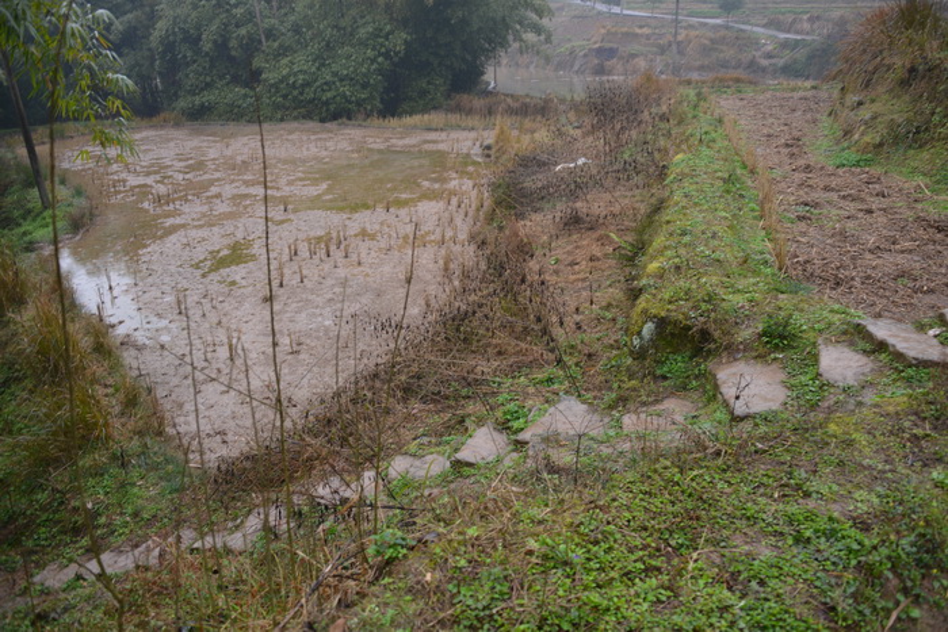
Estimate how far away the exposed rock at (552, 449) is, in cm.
334.4
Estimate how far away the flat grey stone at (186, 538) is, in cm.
387.0
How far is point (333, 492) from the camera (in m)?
3.766
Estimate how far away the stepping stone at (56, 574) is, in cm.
351.8
